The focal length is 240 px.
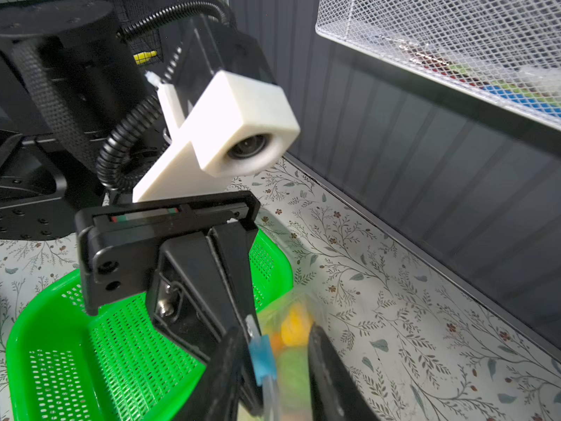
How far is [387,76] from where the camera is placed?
433 millimetres

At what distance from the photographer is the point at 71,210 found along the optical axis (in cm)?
16.3

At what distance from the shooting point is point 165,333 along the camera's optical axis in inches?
5.29

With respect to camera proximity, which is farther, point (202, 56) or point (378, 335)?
point (378, 335)

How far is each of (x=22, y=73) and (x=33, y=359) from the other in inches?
15.48

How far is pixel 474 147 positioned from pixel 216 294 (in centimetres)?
46.6

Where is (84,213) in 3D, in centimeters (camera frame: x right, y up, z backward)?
(-8.8, -0.1, -10.5)

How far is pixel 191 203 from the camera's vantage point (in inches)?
5.33

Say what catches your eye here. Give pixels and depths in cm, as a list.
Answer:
- blue slider (262,359): 10.1 cm

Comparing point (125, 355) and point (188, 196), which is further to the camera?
point (125, 355)

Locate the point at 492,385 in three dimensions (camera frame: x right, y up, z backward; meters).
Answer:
(0.345, -0.266, -0.399)

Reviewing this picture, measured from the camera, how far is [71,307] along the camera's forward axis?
0.389m

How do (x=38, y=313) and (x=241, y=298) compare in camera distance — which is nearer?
(x=241, y=298)

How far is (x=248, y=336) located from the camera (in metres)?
0.106

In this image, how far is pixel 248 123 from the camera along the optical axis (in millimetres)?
74

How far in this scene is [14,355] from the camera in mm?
311

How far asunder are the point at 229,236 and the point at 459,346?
506mm

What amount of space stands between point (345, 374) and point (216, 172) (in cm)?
7.5
